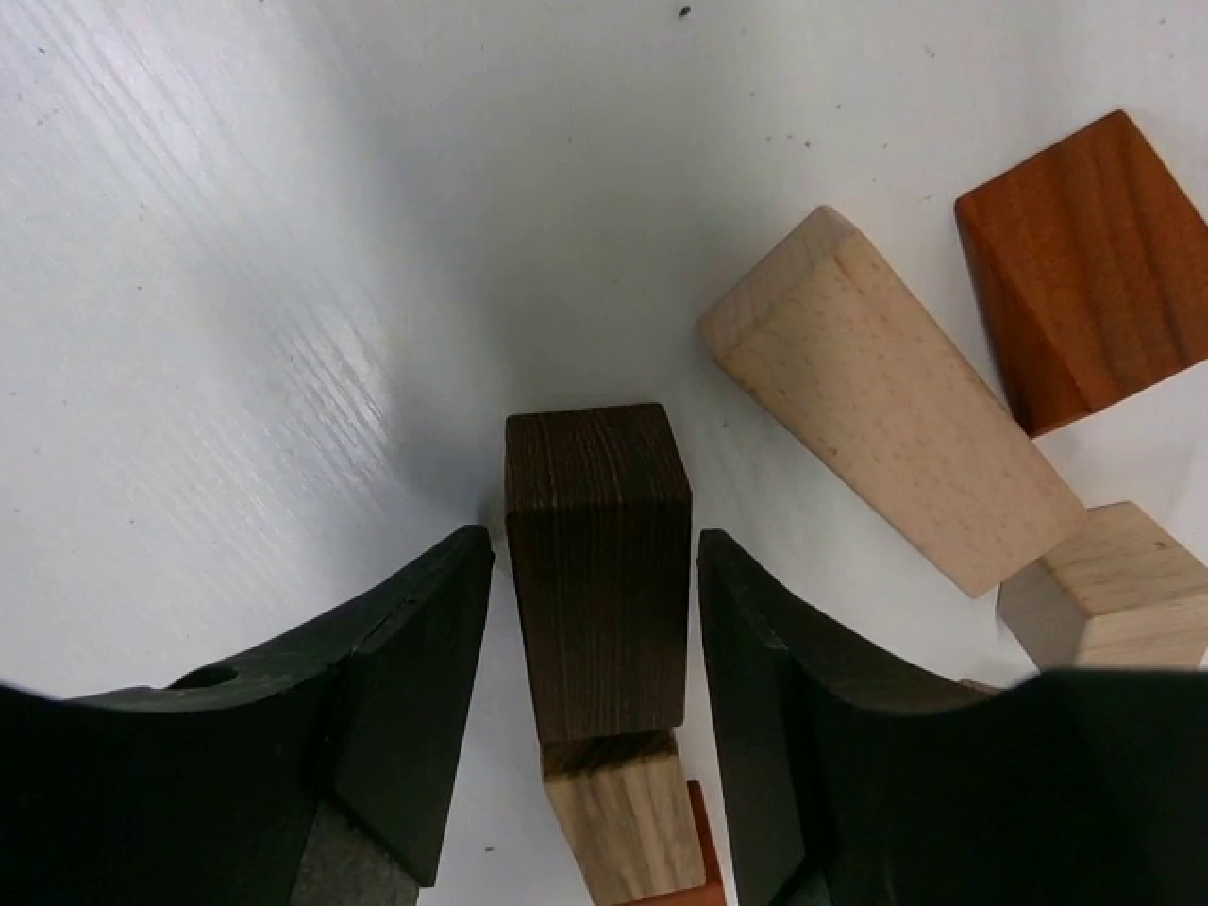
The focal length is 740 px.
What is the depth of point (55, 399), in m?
0.125
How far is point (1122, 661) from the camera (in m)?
0.155
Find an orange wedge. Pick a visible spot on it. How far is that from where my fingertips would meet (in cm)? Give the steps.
Where the fingertips would meet: pixel (591, 543), depth ≈ 14.9 cm
Orange wedge: pixel (1086, 265), depth ≈ 11.7 cm
Forward = object depth - fingertip depth = 11.7 - 14.9 = -3.2 cm
Right of the fingertips ≈ 8.0 cm
Down from the fingertips ≈ -4.8 cm
Total distance = sqrt(forward^2 + right^2 + down^2) = sqrt((-3.2)^2 + 8.0^2 + (-4.8)^2) = 9.9 cm
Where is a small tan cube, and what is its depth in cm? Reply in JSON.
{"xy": [1114, 586], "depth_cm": 15.1}
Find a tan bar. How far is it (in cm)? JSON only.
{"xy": [884, 425], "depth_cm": 13.0}
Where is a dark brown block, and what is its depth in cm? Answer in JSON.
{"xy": [595, 557], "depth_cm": 12.2}
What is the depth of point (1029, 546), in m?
0.153
